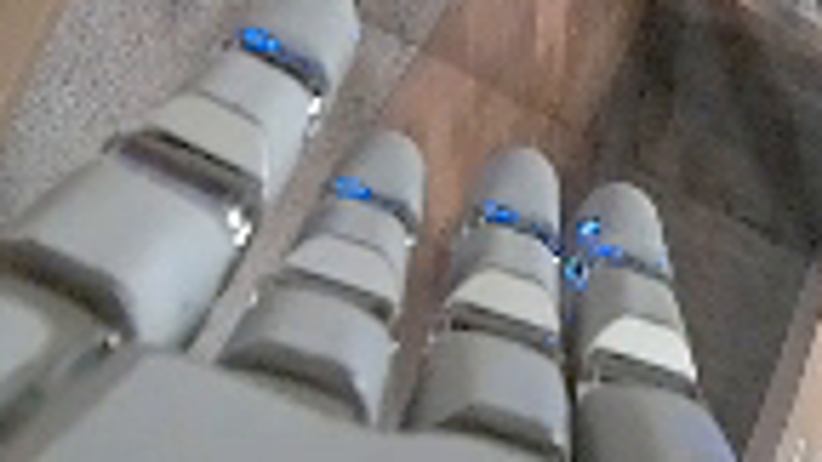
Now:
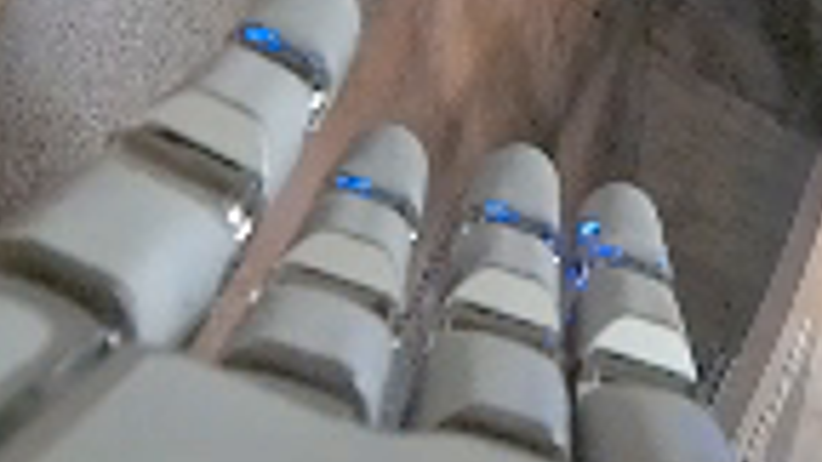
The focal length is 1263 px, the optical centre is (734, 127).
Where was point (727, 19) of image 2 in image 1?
[715, 140]
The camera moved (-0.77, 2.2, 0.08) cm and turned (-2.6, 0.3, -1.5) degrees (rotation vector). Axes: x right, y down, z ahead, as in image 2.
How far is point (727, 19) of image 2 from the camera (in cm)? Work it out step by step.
In image 1: (715, 140)
Lens distortion: small, but non-square pixels can throw off triangulation
Depth ≈ 52.8 cm
